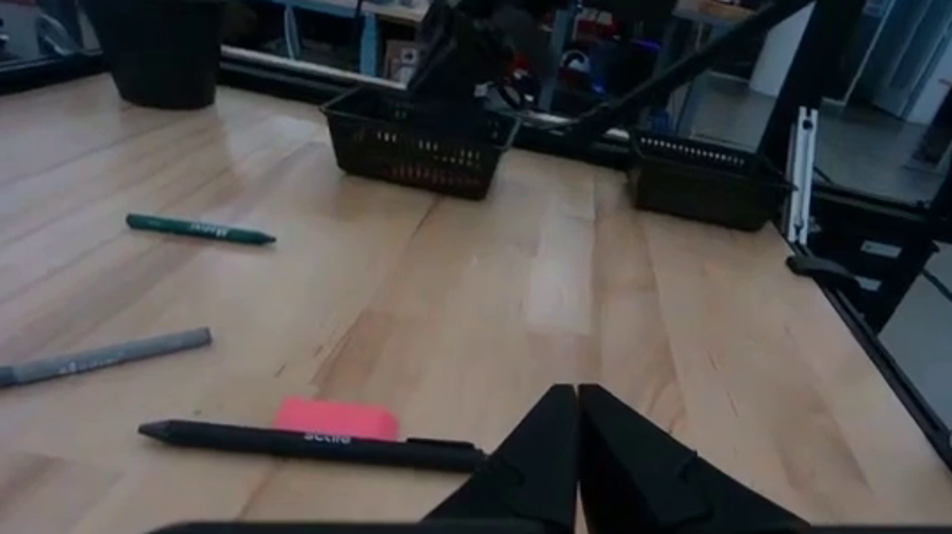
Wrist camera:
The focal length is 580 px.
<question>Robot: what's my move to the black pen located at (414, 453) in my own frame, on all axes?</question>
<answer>left by 0.059 meters / down by 0.081 meters / forward by 0.110 meters</answer>
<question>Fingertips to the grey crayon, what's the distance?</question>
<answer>0.254 meters</answer>
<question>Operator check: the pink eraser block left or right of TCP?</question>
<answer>left</answer>
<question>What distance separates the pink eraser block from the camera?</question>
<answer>0.247 meters</answer>
